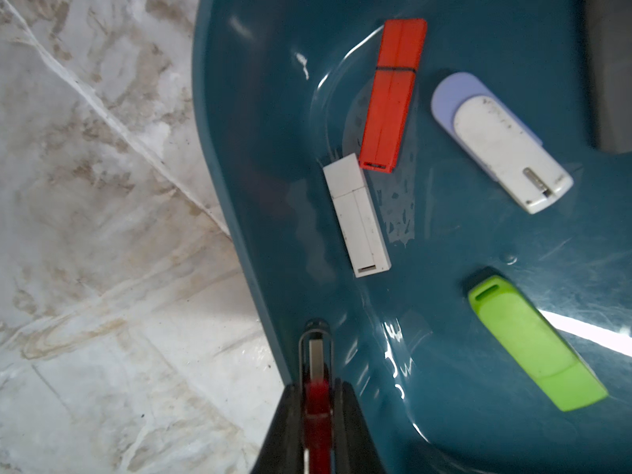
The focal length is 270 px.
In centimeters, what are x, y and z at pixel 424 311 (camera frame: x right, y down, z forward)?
(5.5, 3.6, 13.3)

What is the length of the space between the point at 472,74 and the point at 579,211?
0.231 ft

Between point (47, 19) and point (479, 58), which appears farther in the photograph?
point (47, 19)

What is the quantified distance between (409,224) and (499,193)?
4.0 centimetres

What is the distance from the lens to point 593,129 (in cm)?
10.5

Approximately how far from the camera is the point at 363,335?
0.135 metres

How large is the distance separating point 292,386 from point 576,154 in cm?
14.0

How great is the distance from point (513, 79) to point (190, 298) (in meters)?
0.185

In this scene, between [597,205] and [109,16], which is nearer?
[597,205]

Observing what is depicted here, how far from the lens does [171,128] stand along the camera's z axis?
146 mm

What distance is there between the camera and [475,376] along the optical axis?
5.17 inches

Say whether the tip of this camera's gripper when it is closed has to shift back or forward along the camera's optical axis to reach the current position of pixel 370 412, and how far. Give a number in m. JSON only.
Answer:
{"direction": "forward", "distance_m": 0.035}

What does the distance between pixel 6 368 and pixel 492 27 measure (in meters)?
0.317

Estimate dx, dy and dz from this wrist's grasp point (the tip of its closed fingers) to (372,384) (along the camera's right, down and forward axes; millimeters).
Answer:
(28, 18, 39)

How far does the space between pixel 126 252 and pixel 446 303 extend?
0.178 meters

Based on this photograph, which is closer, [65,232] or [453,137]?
[453,137]

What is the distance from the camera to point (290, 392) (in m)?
0.085

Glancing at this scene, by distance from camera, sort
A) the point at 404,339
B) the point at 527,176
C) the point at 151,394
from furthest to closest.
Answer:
the point at 151,394 → the point at 404,339 → the point at 527,176

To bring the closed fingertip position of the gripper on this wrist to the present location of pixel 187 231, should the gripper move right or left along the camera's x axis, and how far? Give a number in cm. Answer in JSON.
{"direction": "left", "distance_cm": 7.3}

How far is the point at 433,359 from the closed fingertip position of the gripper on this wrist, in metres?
0.073

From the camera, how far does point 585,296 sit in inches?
4.49

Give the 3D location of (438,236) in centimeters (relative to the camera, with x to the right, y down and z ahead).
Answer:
(5.9, 0.0, 12.6)

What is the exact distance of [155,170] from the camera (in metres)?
0.149

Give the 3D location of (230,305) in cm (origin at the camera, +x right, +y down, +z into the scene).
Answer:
(-4.8, 3.7, 15.1)

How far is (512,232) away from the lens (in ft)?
0.388

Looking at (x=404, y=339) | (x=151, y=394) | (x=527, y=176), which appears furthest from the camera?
(x=151, y=394)

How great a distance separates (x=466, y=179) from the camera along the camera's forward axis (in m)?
0.120
